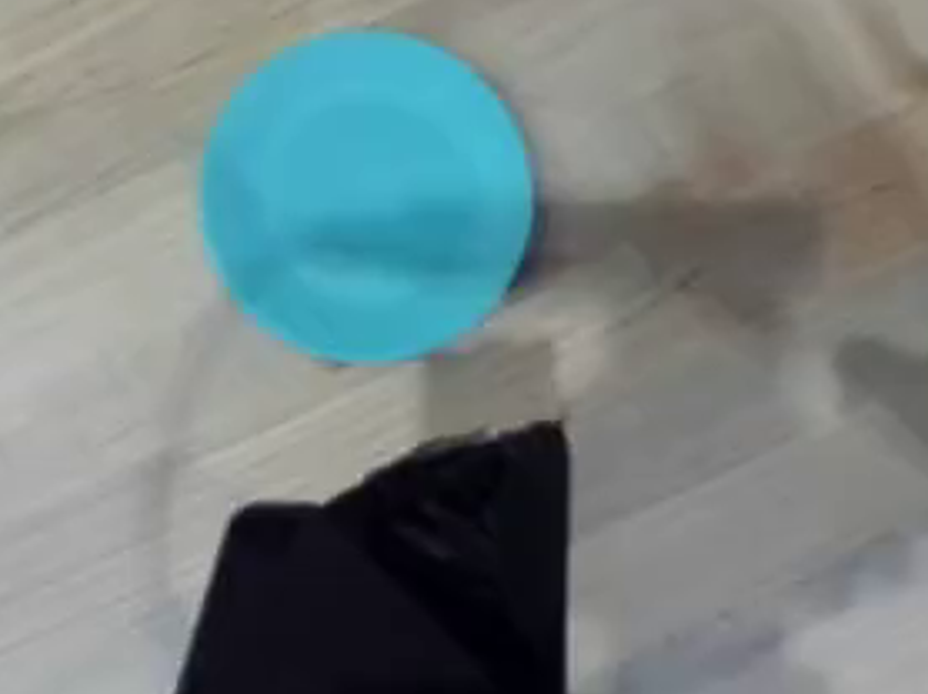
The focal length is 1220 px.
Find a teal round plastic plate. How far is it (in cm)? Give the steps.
Pixel: (365, 175)
Endpoints: (201, 196), (532, 196)
Apparent span = 532 - 201 = 331 px
Physical span ≈ 11.4 cm
Distance = focal length × physical span / apparent span = 1220 × 11.4 / 331 = 42.0 cm
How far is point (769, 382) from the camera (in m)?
0.435
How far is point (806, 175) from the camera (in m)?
0.434
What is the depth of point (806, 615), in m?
0.436
